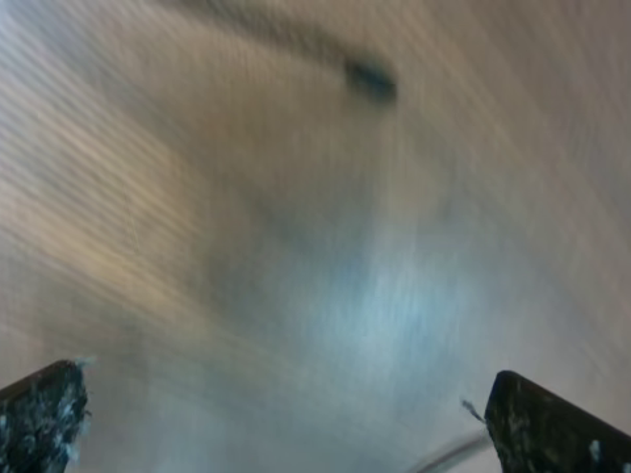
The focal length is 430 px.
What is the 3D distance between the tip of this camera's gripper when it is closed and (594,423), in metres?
0.057

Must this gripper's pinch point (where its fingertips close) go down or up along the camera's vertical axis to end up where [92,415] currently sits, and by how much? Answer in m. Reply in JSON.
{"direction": "down", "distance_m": 0.028}

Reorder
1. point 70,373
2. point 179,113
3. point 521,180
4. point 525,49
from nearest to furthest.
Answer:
1. point 70,373
2. point 179,113
3. point 525,49
4. point 521,180

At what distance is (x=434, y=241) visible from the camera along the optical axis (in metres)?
0.170

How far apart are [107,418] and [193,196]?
0.283 feet

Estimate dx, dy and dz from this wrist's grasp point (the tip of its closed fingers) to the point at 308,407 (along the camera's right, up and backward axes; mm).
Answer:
(3, -38, -84)

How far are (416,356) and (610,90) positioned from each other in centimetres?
13.4

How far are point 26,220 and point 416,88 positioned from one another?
0.410ft

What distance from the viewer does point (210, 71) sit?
0.385 ft

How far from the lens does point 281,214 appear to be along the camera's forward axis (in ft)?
0.464

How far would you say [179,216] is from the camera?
129 mm

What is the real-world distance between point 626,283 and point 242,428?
0.207 metres

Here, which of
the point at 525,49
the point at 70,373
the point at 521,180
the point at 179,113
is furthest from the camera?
the point at 521,180

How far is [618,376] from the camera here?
263 millimetres

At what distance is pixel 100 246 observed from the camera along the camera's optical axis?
0.123 meters

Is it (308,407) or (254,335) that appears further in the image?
(308,407)

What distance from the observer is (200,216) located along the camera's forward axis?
0.131 meters

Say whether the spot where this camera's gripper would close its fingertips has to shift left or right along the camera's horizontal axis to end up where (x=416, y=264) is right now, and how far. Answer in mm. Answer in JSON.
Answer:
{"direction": "right", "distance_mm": 46}

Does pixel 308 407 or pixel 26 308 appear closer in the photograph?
pixel 26 308

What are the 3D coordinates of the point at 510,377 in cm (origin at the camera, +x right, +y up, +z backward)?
(4.1, -2.9, -9.1)

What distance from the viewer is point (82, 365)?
135 millimetres

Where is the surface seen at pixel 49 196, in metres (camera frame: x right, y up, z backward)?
(-0.074, 0.011, -0.113)

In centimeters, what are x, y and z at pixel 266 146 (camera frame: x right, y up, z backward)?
(-1.5, 2.8, -13.1)

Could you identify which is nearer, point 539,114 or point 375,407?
point 539,114

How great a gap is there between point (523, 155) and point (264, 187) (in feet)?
0.343

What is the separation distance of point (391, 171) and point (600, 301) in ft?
0.501

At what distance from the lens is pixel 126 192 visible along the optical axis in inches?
4.74
